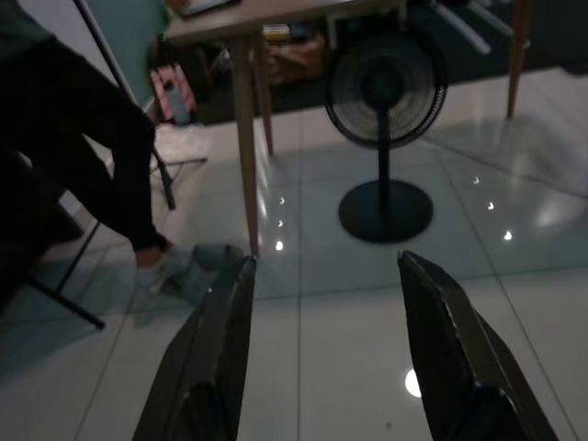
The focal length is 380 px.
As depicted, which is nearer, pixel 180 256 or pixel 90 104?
pixel 90 104

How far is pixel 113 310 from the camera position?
1.189m

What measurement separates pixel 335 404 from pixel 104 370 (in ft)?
2.115

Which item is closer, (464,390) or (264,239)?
(464,390)

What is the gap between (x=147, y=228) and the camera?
3.441 feet

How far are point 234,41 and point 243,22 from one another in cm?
10.3

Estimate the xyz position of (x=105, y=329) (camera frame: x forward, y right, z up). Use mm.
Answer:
(1144, -581, -331)

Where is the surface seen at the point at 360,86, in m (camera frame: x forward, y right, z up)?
(0.995, 0.165, 0.348)

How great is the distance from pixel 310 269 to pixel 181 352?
1088mm

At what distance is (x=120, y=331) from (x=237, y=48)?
2.829 ft

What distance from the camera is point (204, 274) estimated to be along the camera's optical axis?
1.188 m

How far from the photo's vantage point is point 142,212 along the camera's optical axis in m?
1.035

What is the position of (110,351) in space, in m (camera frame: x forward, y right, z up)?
(1.083, -0.535, -0.377)

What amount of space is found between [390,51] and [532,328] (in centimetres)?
75.9

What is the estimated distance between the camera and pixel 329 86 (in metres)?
1.000

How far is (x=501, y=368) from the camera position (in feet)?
0.232

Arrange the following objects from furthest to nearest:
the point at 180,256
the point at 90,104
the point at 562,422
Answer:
the point at 180,256, the point at 90,104, the point at 562,422

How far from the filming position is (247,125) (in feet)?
3.223

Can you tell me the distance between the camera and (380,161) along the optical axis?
3.777 ft

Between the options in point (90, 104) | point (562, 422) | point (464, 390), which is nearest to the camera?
point (464, 390)

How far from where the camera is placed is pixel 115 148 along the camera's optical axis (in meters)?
0.992

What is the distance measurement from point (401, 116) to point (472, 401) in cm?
102.0

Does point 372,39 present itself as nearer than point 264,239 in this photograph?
Yes
